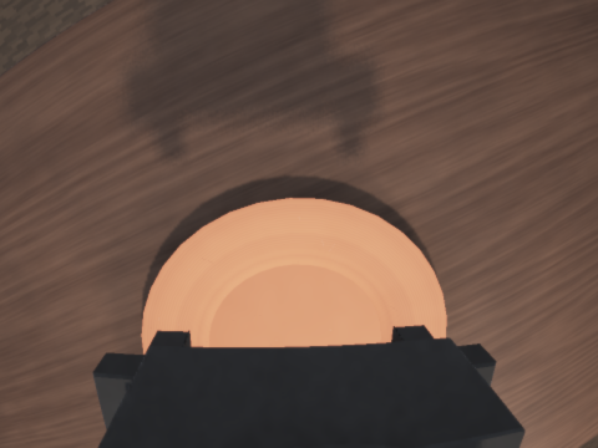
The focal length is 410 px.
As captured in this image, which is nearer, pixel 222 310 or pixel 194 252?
pixel 194 252

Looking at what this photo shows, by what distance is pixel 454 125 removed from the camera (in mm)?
254

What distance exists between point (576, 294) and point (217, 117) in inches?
12.36

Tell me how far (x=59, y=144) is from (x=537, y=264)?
1.165 ft

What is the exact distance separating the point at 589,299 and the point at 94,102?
415 millimetres

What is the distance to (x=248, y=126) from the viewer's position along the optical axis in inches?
9.68

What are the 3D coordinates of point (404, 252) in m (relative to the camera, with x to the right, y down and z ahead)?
(0.067, 0.018, 0.257)

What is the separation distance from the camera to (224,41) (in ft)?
0.76

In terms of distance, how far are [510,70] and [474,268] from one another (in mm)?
141

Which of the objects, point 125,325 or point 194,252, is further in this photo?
point 125,325

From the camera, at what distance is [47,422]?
29.1 centimetres

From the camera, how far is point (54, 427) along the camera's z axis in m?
0.29

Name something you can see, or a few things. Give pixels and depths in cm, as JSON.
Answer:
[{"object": "plate", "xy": [294, 280], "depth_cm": 26.7}]

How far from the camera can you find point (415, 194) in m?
0.26

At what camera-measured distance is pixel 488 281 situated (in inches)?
11.14

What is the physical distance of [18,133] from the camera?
0.23m

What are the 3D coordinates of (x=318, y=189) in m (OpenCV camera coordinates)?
(0.012, -0.021, 0.258)
